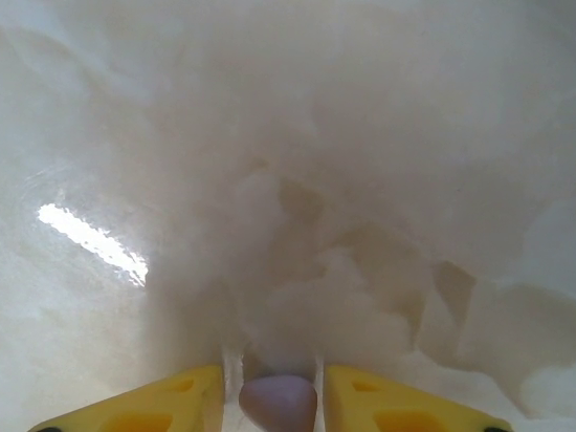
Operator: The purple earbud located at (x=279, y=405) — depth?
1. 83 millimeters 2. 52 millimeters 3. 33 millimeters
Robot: 1
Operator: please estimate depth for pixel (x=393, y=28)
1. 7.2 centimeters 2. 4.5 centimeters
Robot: 1
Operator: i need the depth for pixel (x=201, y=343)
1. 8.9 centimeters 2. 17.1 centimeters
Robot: 1
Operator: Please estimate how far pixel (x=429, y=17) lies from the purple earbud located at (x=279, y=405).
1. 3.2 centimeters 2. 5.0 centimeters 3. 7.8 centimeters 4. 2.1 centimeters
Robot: 3
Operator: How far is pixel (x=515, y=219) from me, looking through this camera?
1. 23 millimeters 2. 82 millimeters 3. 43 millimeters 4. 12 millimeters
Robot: 2
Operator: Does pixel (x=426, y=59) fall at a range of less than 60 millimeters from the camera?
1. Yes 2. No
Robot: 2
